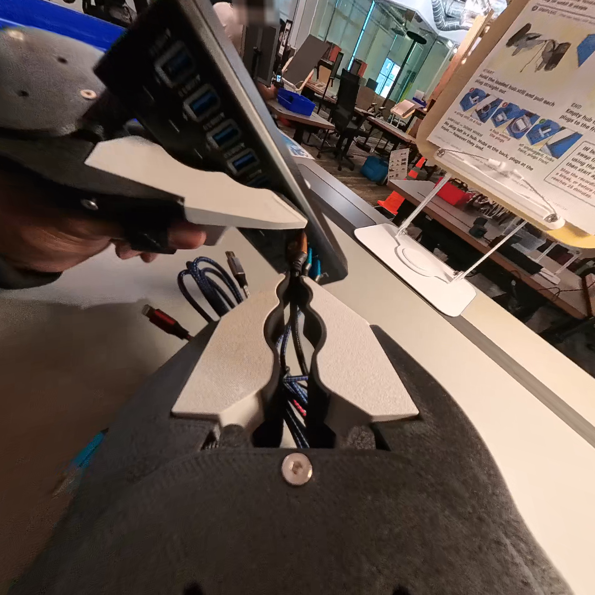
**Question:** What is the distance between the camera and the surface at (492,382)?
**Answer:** Roughly 31.8 cm.

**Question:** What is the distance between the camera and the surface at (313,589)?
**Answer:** Roughly 3.7 cm.

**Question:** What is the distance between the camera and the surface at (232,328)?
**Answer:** Roughly 9.3 cm.

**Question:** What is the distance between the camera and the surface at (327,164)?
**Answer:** Roughly 384.7 cm.

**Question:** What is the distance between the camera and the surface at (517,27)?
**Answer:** Roughly 35.8 cm.

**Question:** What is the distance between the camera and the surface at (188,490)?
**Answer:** Roughly 4.7 cm.

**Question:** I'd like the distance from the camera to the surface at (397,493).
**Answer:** Roughly 4.8 cm.

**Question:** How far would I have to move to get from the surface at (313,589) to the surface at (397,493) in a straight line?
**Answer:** Roughly 2.1 cm.

